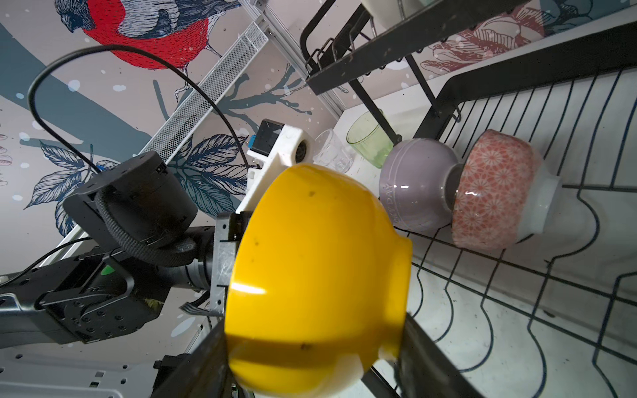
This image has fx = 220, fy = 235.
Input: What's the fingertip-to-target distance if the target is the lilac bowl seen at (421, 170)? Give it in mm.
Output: 200
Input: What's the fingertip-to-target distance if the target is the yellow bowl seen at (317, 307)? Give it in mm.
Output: 29
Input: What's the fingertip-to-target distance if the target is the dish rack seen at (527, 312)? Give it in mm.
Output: 229
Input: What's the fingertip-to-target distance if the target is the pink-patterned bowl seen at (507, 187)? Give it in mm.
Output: 182
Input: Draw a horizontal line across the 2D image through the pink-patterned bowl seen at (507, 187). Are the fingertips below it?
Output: yes
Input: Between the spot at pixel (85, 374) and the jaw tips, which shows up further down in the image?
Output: the spot at pixel (85, 374)
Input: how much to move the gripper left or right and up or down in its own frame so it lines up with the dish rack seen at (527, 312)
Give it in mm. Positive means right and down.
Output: [195, 95]
